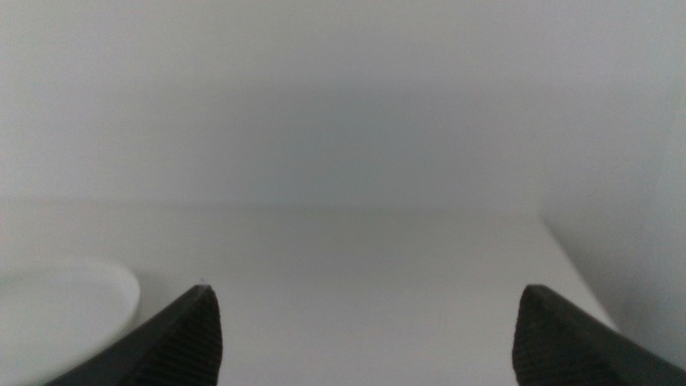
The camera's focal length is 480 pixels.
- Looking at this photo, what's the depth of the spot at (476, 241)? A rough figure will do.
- 58 cm
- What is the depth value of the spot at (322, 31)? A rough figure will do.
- 58 cm
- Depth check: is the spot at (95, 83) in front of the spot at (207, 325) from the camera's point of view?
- no
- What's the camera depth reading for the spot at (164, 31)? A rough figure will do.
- 59 cm
